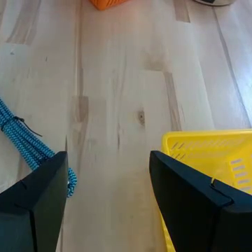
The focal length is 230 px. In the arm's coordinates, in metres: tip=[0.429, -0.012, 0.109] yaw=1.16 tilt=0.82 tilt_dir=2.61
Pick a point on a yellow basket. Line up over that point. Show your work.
Yellow basket: pixel (227, 168)
Where the gripper would land: (88, 200)
Error right in the image ~ 0.149 m
Error up in the image ~ 0.034 m
Image right, in the arm's axes = (cos(yaw), sin(yaw)) = (cos(1.16), sin(1.16)) = (0.399, 0.917)
Image up, in the arm's axes = (-sin(yaw), cos(yaw)) = (-0.917, 0.399)
Move = error right * image right + error up * image up = 0.149 * (0.399, 0.917) + 0.034 * (-0.917, 0.399) = (0.028, 0.150) m
New position = tip + move = (0.429, -0.012) + (0.028, 0.150) = (0.457, 0.138) m
Distance to move = sqrt(0.028**2 + 0.150**2) = 0.153 m
Lined up already (within 0.02 m)? 0.153 >= 0.02, so no
